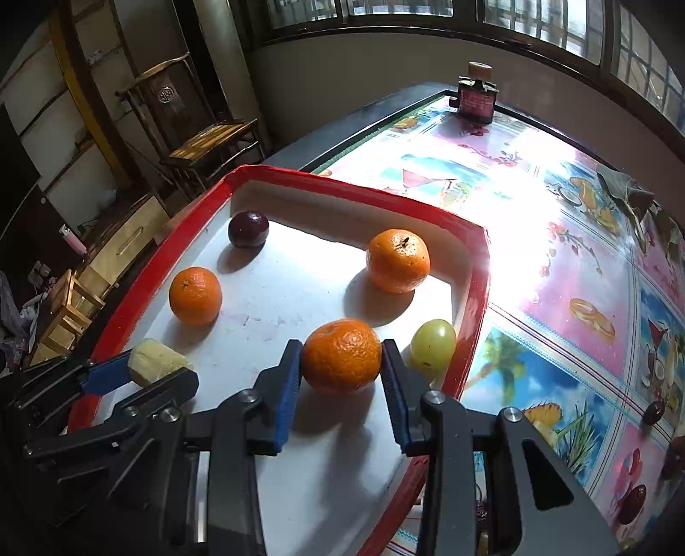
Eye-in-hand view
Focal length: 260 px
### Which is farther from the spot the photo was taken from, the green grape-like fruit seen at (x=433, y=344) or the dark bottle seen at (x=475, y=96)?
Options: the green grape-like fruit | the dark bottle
the dark bottle

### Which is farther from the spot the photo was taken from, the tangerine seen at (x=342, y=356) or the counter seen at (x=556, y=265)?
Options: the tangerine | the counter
the counter

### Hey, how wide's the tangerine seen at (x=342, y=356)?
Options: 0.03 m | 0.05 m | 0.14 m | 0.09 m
0.03 m

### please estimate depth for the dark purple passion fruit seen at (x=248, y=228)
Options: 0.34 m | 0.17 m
0.17 m

